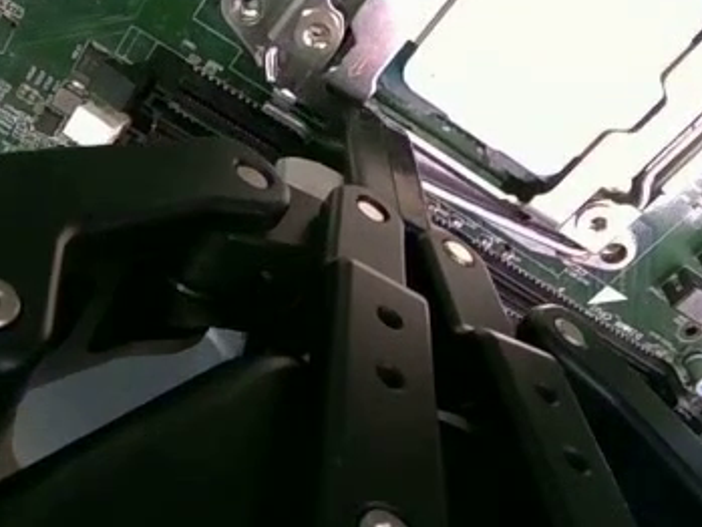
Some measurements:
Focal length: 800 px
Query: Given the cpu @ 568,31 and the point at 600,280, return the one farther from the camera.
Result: It would be the point at 600,280.
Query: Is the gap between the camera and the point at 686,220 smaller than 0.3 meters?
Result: yep
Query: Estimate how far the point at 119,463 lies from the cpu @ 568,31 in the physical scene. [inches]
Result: 4 inches
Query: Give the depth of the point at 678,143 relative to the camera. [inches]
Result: Close to 6 inches.
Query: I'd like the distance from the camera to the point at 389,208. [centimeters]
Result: I'd estimate 12 centimeters.
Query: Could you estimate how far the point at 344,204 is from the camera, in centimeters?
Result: About 12 centimeters.
